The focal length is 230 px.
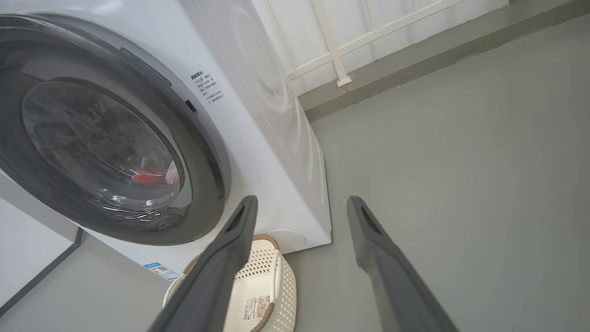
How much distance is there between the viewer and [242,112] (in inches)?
14.34

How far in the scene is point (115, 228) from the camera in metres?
0.54

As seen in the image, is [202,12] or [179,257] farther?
[179,257]

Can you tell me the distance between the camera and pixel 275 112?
0.50 metres

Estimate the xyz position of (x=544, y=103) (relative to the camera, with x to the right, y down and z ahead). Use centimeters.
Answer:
(72.9, -23.8, 62.1)

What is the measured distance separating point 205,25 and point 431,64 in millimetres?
1076

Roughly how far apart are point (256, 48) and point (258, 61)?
41 mm

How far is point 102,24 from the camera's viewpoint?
0.943 feet

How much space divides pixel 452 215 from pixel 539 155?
268 mm

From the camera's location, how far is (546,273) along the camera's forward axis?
0.37 meters

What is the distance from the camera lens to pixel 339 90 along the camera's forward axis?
1.18 m

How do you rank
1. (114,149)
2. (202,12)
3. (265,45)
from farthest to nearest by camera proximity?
(265,45) > (114,149) > (202,12)

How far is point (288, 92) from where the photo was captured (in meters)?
0.68

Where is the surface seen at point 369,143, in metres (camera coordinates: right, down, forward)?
(0.288, -0.162, 0.877)

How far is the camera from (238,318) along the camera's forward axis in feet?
1.92

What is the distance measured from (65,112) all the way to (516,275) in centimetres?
87.1

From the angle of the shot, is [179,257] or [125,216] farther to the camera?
[179,257]

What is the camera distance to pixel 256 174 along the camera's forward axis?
0.45 metres

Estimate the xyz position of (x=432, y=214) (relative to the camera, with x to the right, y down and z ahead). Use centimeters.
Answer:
(33.7, 7.3, 55.1)

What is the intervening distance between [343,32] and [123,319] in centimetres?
155.0

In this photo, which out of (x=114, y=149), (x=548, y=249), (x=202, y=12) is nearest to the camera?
(x=202, y=12)

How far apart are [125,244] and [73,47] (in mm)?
532

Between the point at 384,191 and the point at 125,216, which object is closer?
the point at 125,216
